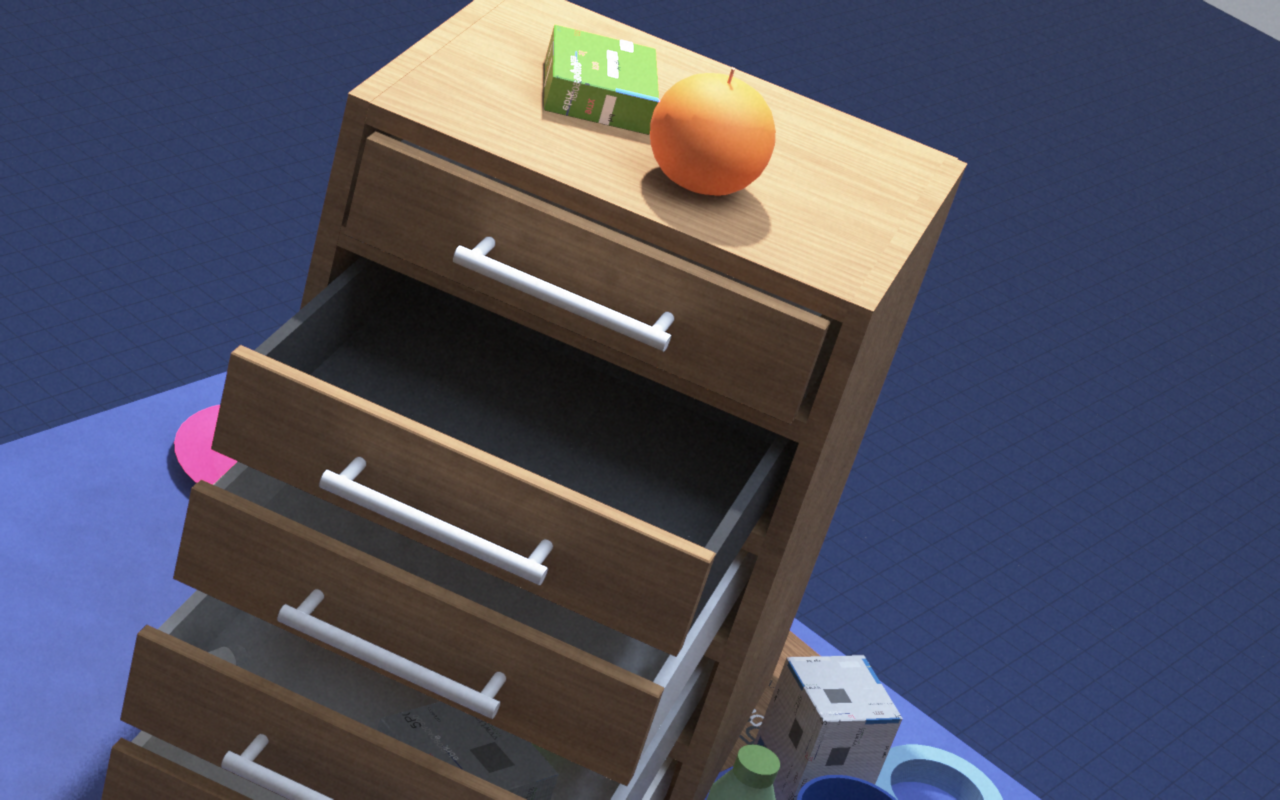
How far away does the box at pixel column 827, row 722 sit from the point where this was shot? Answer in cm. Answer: 172 cm
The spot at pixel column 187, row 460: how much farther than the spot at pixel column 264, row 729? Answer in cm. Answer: 45 cm
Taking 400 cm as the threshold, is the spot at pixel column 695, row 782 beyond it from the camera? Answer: Nope
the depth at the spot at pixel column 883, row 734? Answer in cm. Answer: 175 cm
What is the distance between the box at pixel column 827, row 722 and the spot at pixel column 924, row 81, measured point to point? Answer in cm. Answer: 382 cm
